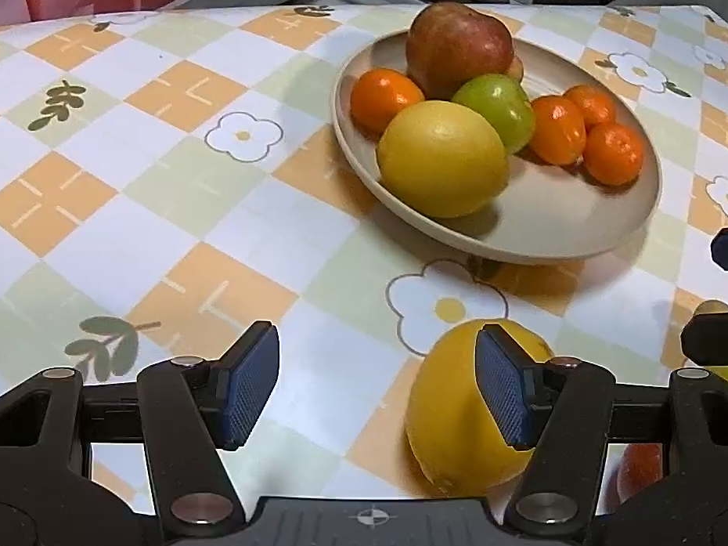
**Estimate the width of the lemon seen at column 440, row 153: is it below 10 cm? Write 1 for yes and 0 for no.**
1

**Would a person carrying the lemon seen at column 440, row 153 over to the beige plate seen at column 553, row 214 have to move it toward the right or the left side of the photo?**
right

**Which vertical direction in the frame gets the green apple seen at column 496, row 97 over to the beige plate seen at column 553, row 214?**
down

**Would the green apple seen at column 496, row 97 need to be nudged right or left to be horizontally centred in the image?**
left

